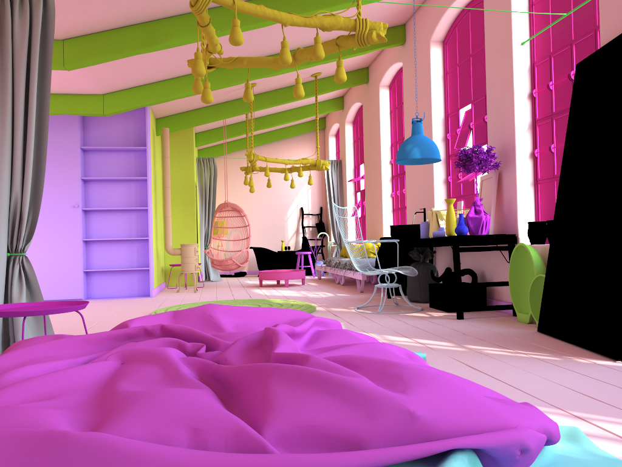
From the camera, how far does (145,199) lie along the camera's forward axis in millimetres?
8610

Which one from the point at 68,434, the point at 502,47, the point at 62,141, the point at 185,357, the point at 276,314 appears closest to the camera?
the point at 68,434

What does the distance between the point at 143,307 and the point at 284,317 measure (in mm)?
4880

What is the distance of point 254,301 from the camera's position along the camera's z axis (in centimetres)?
687

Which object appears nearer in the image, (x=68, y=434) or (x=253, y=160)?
(x=68, y=434)

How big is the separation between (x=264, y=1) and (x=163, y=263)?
5.85 m

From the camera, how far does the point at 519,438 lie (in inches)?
55.3

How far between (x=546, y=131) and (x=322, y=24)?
258 cm

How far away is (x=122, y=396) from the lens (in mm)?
1363

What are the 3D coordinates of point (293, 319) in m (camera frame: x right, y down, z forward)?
(-0.09, 0.40, 2.67)

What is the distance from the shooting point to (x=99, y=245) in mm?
8481

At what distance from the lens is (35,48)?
151 inches

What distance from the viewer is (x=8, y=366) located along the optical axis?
72.4 inches

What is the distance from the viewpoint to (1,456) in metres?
1.04

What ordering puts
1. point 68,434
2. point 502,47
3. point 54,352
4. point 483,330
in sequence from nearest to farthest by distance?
point 68,434 → point 54,352 → point 483,330 → point 502,47

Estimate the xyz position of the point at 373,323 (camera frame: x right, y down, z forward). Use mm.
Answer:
(596, 798, 5159)

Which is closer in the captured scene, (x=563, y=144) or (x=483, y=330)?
(x=483, y=330)

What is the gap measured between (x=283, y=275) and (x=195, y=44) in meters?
4.37

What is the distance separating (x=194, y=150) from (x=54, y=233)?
3.42m

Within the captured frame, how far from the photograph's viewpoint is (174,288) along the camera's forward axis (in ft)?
33.1

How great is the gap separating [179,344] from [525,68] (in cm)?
481

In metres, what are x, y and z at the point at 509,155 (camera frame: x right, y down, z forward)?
(2.03, -0.86, 5.51)

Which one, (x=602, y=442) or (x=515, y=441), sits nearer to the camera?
(x=515, y=441)
